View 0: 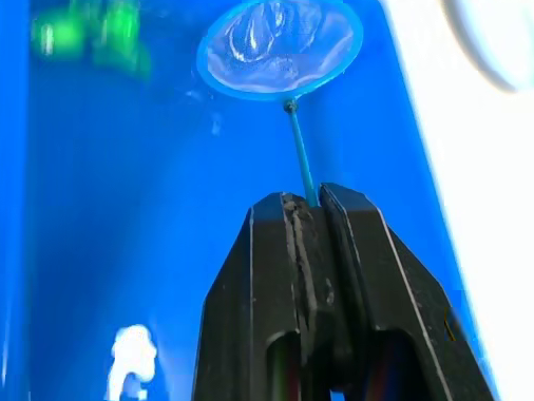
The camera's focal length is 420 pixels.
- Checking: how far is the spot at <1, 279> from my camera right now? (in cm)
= 10.1
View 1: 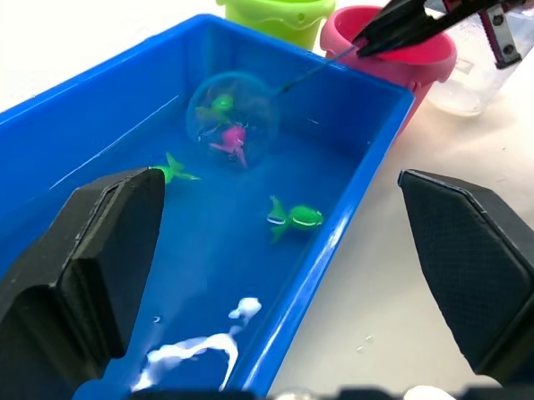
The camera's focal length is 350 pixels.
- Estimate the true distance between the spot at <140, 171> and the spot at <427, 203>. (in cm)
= 6.9
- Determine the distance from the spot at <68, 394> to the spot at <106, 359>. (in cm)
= 0.8
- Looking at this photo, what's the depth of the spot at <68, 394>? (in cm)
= 6.2
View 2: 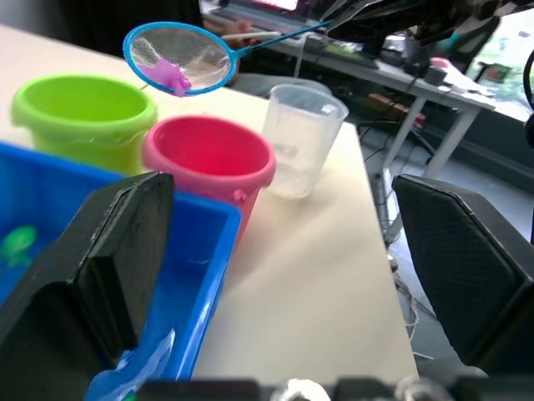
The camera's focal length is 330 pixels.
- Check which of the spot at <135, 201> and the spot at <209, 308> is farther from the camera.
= spot at <209, 308>
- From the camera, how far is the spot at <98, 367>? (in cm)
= 6.7
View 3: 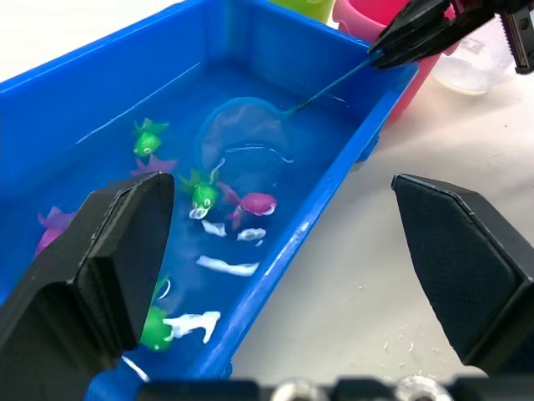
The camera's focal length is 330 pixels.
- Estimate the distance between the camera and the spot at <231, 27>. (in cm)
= 30.3
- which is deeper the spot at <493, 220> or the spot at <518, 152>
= spot at <518, 152>
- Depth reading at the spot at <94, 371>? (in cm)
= 6.4
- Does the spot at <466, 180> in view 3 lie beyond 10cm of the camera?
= Yes
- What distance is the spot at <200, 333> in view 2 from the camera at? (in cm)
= 16.6
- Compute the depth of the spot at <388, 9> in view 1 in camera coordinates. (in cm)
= 25.1
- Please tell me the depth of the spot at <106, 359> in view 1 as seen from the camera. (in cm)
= 6.7
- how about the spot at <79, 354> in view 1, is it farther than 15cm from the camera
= No
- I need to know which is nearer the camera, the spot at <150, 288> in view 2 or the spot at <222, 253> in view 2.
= spot at <150, 288> in view 2
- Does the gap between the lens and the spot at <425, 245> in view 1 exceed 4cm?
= Yes
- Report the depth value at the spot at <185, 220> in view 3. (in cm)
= 22.2
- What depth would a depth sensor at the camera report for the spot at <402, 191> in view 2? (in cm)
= 9.6
